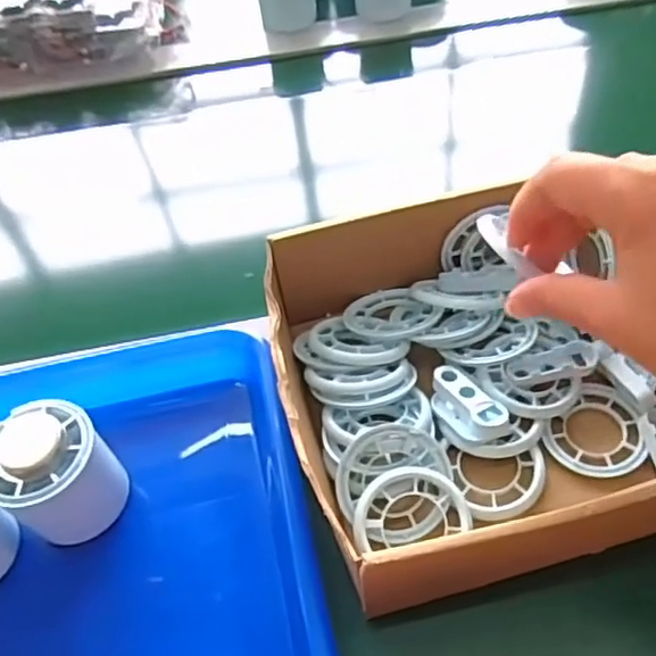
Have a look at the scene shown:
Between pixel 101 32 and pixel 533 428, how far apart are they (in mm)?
503

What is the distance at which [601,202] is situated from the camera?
0.810 feet

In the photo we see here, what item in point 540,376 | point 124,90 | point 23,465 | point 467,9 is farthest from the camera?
point 467,9

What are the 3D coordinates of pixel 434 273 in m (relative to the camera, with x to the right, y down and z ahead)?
(0.064, -0.032, 0.415)

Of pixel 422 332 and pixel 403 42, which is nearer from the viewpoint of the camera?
pixel 422 332

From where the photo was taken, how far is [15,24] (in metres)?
0.623

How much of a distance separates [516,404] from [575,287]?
10.9 centimetres

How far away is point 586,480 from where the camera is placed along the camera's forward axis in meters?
0.343

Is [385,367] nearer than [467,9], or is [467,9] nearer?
[385,367]

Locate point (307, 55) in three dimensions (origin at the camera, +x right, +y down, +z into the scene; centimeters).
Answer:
(-1.8, -26.1, 69.5)

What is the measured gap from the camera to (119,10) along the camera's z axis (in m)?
0.624

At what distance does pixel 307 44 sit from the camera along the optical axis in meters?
0.681

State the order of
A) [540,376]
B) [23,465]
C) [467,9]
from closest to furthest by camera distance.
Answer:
[23,465], [540,376], [467,9]

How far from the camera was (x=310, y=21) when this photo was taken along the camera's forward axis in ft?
2.178

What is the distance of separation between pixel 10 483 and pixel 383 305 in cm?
21.7

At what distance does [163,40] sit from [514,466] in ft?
1.697

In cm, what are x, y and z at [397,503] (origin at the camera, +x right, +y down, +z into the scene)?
(3.5, 8.8, 33.9)

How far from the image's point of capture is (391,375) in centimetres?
36.8

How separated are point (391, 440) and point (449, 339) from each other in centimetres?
7.3

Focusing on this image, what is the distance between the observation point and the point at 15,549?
35.2 cm

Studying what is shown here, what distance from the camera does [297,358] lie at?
1.270 ft

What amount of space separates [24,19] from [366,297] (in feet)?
1.363

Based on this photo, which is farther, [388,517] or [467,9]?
[467,9]
